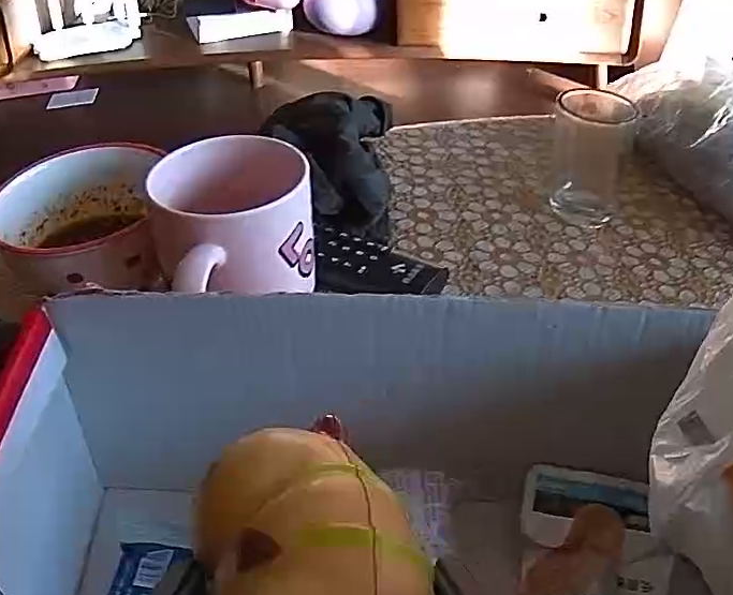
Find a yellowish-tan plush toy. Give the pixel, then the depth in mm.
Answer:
(x=314, y=584), 117 millimetres
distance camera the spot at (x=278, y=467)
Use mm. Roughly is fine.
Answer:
141 millimetres.
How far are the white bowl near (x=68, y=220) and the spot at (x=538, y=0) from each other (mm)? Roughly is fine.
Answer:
1345 millimetres.
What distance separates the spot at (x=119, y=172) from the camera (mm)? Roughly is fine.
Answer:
492 millimetres.
